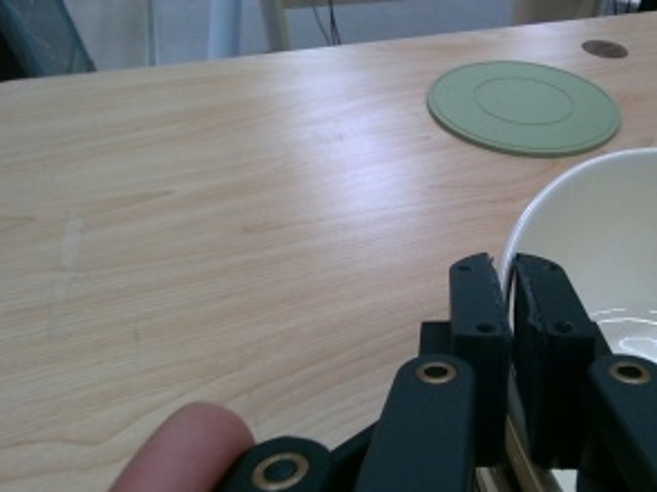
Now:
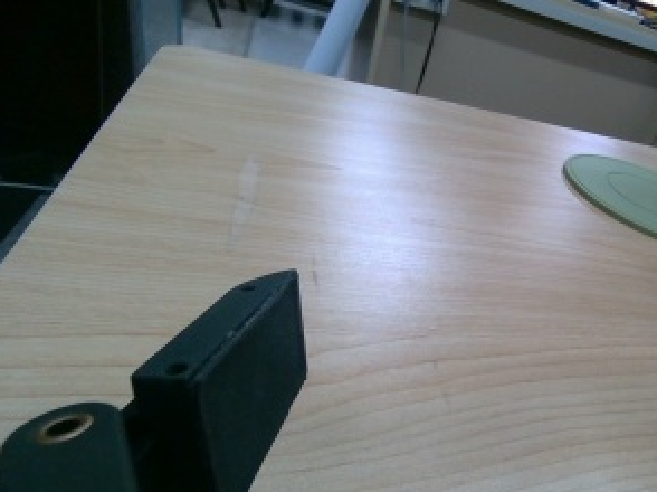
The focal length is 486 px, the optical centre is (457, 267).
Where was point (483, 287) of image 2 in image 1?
[311, 287]
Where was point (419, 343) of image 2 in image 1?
[236, 375]
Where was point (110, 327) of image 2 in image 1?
out of view
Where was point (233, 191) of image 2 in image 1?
[54, 262]
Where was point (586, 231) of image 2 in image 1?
[439, 175]
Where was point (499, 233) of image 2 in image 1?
[338, 214]
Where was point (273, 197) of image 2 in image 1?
[97, 256]
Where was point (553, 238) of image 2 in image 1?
[397, 198]
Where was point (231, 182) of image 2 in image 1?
[52, 252]
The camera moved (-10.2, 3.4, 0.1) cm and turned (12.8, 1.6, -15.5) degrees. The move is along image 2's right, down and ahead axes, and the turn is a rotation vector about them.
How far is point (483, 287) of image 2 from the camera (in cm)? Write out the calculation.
Same point in image 1: (311, 287)
Lens distortion: small
Corrected for the turn = (311, 287) rotated by (-12.8, -1.6, 15.5) degrees = (277, 354)
Shift in x = 277 − 483 = -206 px
Pixels from centre = 277 − 457 = -180 px
Depth = (focal length × move right − pixels from centre × move ahead) ÷ shift = (486 × (-10.2) − (-180) × 0.1) ÷ (-206) = (-4957.2 − (-18)) ÷ (-206) = -4939.2 ÷ (-206) = 24.0 cm
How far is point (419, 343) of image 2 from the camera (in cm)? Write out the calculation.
Same point in image 1: (236, 375)
Lens distortion: small
Corrected for the turn = (236, 375) rotated by (-12.8, -1.6, 15.5) degrees = (167, 425)
Shift in x = 167 − 419 = -252 px
Pixels from centre = 167 − 457 = -290 px
Depth = (focal length × move right − pixels from centre × move ahead) ÷ shift = (486 × (-10.2) − (-290) × 0.1) ÷ (-252) = (-4957.2 − (-29)) ÷ (-252) = -4928.2 ÷ (-252) = 19.6 cm
